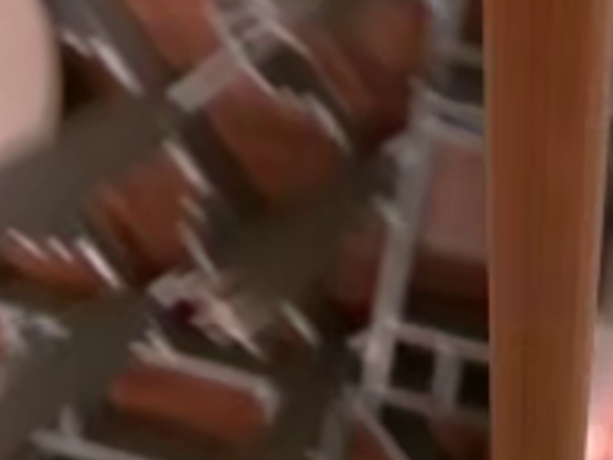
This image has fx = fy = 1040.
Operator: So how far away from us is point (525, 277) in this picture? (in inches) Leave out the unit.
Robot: 2.9
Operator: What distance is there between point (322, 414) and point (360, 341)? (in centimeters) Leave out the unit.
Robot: 2.1
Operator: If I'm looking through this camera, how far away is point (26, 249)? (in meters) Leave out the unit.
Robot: 0.289
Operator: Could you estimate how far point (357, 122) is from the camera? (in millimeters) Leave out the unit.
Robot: 251
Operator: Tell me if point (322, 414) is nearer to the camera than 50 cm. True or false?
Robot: true
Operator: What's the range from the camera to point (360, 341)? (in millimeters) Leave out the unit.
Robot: 265
